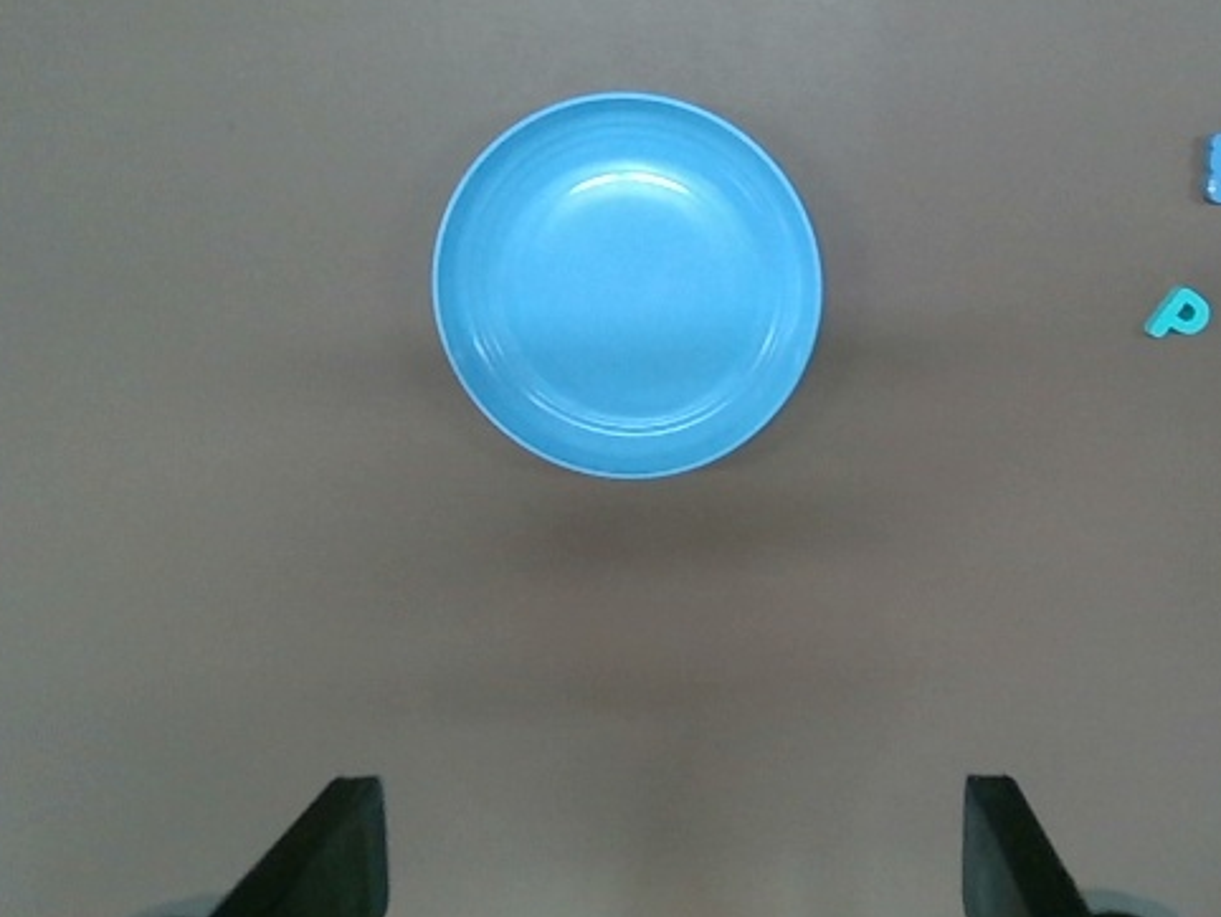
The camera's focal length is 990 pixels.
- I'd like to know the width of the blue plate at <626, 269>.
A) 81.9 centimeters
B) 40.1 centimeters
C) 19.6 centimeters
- C
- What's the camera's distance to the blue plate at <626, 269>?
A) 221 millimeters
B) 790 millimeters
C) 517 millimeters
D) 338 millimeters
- C
